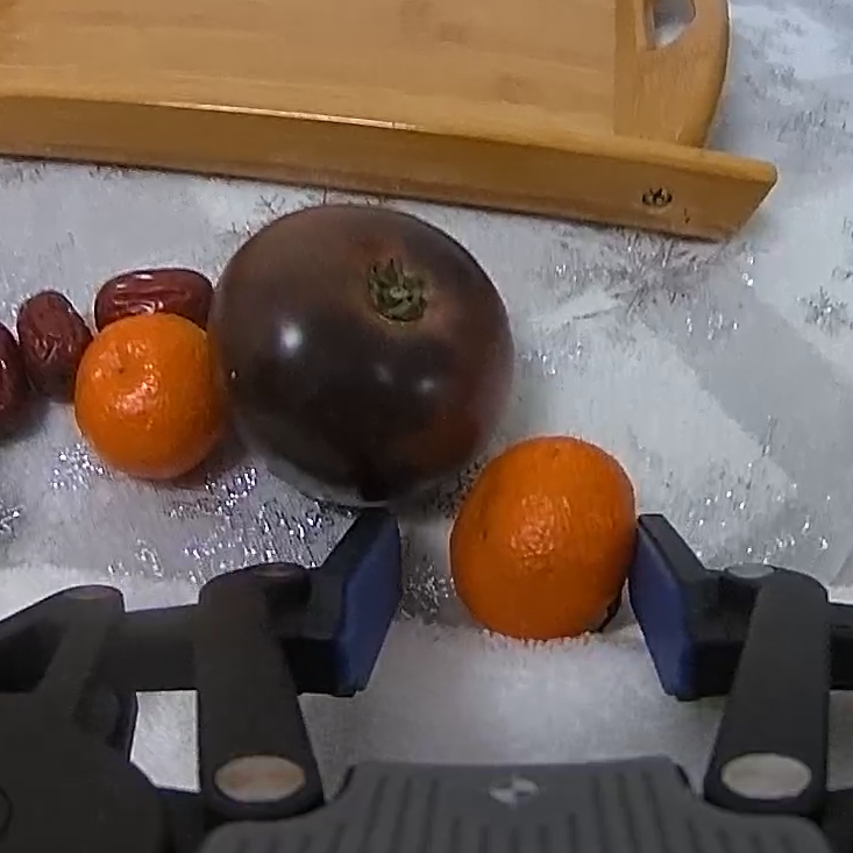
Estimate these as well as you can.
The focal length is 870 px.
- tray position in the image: (261, 127)
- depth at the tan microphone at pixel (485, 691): Not in frame.
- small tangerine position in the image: (542, 537)
